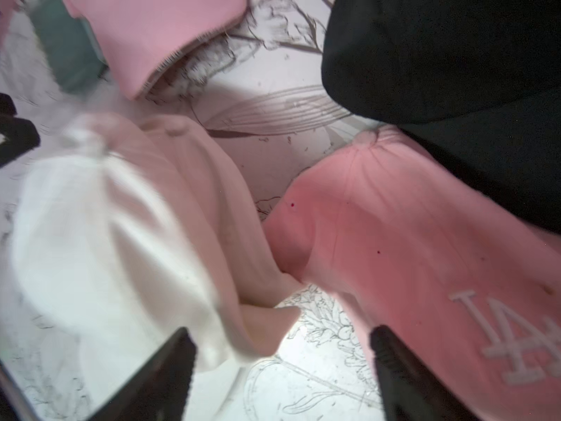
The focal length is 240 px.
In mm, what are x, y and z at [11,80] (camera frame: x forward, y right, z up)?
(354, -406, 183)

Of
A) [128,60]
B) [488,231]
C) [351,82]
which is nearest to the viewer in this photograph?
[488,231]

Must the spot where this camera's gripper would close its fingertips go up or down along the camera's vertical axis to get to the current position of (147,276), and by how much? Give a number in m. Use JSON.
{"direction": "up", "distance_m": 0.021}

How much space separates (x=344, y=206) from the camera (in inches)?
6.29

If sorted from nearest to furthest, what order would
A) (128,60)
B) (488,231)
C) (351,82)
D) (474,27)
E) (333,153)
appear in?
(474,27), (488,231), (351,82), (333,153), (128,60)

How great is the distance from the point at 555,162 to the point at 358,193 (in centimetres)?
9.1

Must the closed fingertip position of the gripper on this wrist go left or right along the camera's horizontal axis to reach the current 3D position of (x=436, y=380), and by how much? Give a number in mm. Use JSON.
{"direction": "right", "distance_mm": 43}

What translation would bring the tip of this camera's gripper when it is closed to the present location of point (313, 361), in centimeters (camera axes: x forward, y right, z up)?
(7.6, 2.3, -5.2)

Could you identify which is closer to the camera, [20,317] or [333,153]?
[333,153]

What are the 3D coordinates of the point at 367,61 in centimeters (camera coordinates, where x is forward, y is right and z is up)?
(12.2, 4.6, 7.3)

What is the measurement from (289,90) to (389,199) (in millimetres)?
117

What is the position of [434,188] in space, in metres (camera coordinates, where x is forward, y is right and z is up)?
(0.131, 0.085, 0.012)

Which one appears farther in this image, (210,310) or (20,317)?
(20,317)

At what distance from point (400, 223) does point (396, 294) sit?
4.2 cm

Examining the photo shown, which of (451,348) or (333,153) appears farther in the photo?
(333,153)

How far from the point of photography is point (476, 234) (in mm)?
120

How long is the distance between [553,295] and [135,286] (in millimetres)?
181

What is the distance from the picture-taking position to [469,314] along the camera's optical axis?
0.114 meters

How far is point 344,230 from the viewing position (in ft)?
0.487

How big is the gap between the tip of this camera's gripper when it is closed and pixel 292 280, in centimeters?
4.7

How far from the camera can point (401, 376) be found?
0.074 m

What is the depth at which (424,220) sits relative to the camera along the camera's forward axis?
136 mm

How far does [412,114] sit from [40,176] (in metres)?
0.198

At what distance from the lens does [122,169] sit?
10.8cm

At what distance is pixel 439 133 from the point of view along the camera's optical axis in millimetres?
137

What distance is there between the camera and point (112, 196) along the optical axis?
4.24 inches

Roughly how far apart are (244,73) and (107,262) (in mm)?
179
